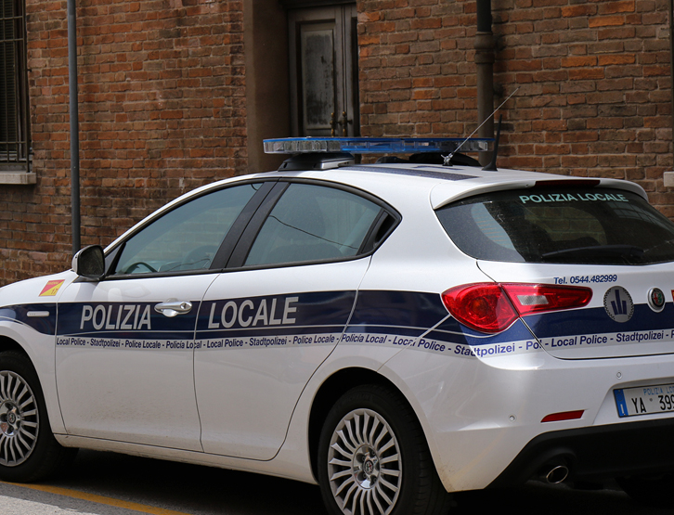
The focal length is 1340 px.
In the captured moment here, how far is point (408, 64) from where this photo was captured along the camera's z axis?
35.1ft

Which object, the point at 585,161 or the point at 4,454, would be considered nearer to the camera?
the point at 4,454

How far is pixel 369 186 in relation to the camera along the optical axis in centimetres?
606

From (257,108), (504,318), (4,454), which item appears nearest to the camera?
(504,318)

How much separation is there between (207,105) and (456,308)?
7383 millimetres

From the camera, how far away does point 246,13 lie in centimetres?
1211

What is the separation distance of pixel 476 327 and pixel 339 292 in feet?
2.47

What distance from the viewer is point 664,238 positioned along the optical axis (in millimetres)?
5921

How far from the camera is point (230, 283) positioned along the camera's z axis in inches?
246

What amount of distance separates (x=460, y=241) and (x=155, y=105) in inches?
302

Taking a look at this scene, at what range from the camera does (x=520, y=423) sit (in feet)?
17.1

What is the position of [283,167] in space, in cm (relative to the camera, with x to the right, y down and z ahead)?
(-27, -45, 668)

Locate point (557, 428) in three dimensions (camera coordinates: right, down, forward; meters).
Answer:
(0.88, 0.68, 5.28)

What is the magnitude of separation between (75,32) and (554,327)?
892 cm

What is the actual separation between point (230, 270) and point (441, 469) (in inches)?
60.4

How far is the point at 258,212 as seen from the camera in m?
6.42

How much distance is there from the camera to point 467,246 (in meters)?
5.54

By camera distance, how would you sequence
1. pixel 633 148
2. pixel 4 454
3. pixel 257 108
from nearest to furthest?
pixel 4 454
pixel 633 148
pixel 257 108

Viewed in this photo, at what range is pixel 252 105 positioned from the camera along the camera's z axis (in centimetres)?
1215

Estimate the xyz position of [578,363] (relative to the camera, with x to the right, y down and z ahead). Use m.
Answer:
(0.97, 0.42, 5.33)

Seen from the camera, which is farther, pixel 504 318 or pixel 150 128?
pixel 150 128

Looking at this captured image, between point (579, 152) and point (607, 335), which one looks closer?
point (607, 335)

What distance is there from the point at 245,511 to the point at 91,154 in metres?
7.50
